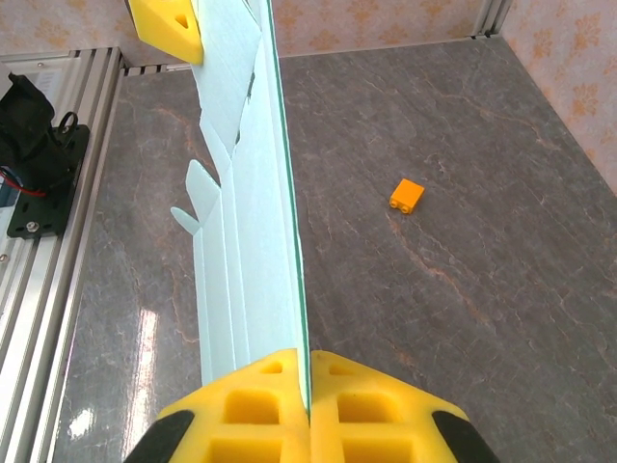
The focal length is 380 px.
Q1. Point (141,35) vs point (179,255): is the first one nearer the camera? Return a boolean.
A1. true

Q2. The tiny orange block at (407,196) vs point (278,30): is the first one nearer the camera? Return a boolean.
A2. true

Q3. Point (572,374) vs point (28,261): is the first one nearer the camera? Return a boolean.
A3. true

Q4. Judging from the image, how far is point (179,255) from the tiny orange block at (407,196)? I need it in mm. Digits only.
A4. 301

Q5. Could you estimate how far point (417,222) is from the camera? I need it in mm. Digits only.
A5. 492

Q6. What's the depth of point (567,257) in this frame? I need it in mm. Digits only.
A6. 462

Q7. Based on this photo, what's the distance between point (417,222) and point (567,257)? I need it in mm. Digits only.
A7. 185

